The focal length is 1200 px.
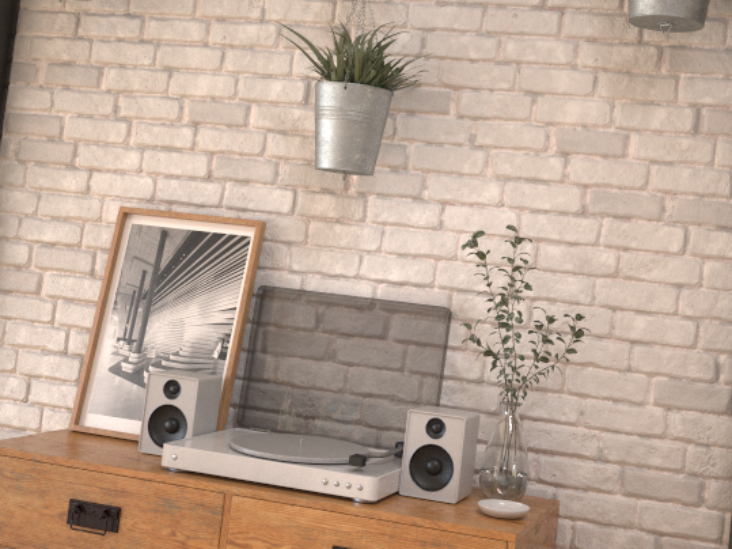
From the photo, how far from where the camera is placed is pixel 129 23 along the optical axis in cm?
330

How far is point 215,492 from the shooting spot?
2.66 m

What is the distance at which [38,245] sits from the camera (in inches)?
133

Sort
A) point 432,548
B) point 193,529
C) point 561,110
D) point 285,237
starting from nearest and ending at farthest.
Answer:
1. point 432,548
2. point 193,529
3. point 561,110
4. point 285,237

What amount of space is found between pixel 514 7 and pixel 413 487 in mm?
1177

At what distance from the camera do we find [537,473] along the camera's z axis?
2874 millimetres

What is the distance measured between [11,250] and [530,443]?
1.53 meters

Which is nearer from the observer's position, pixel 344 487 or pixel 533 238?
pixel 344 487

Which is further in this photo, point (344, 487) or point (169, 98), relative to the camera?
point (169, 98)

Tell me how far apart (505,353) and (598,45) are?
0.78 m

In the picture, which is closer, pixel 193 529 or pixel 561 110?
pixel 193 529

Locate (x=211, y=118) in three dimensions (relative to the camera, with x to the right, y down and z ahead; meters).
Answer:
(-0.41, -0.41, 3.21)

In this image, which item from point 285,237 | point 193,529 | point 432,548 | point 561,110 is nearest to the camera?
point 432,548

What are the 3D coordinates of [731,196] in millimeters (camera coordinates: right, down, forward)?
(847, -179, 2723)

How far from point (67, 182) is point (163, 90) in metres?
0.37

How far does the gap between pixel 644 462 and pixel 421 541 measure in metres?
0.61

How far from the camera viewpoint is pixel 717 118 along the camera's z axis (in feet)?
8.98

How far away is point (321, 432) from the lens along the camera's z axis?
3.03 metres

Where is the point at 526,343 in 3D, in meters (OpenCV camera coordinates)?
(0.39, 0.17, 2.89)

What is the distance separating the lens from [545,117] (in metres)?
2.89

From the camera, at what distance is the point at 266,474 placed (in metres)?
2.66

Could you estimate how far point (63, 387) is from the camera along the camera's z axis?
3.34 meters

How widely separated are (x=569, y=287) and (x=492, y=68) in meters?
0.57
